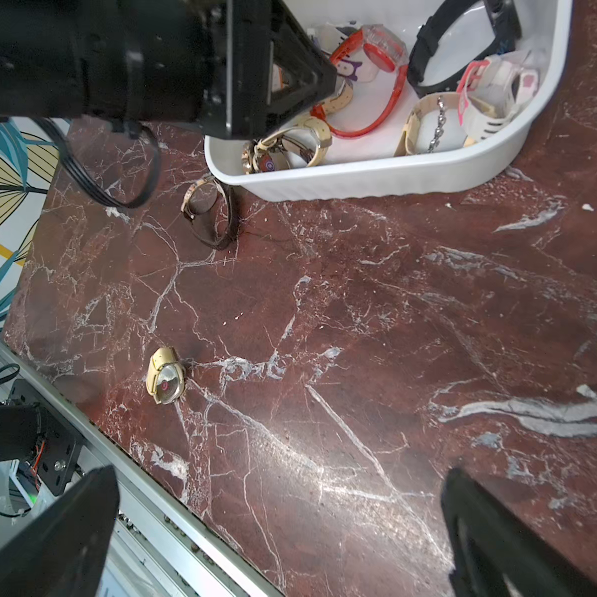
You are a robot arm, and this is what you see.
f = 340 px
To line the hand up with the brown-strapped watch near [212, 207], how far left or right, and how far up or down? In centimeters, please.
7.0cm to the left, 0.1cm up.
